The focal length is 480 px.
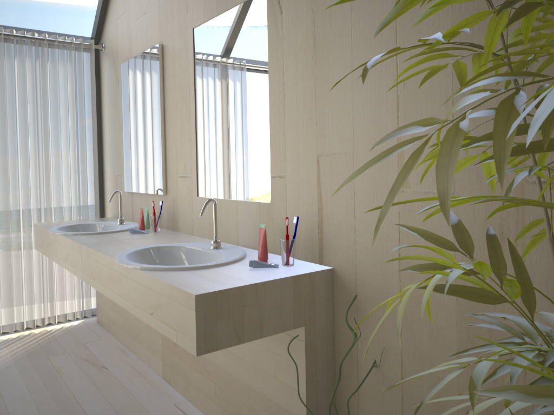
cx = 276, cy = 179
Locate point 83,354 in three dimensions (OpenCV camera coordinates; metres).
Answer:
(-1.19, 1.08, 2.94)

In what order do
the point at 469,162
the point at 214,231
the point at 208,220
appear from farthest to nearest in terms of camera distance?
the point at 208,220 > the point at 214,231 > the point at 469,162

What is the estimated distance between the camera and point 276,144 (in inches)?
75.0

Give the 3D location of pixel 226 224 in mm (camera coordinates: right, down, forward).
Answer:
(-234, 214, 2240)

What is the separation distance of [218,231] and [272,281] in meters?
0.85

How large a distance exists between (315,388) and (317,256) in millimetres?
444

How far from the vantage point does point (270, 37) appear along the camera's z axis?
6.29 feet

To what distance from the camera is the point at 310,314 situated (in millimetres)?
1603

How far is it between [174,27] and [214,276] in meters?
1.60

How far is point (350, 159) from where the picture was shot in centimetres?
158

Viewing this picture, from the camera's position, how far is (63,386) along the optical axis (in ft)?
8.25

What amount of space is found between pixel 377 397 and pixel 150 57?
87.2 inches

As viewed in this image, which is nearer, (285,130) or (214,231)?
(285,130)

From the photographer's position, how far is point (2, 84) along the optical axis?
322 cm

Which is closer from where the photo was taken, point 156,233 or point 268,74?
point 268,74

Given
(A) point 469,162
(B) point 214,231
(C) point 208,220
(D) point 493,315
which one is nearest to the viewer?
(D) point 493,315

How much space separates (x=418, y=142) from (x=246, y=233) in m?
0.97

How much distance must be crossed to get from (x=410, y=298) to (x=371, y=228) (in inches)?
9.4

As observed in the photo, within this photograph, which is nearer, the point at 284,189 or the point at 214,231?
the point at 284,189

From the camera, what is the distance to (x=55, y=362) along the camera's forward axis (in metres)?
2.83

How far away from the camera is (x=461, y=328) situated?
1272 millimetres

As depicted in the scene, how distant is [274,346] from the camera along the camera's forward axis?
5.68 feet

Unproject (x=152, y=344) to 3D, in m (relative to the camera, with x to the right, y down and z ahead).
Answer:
(-0.70, 0.93, 2.68)
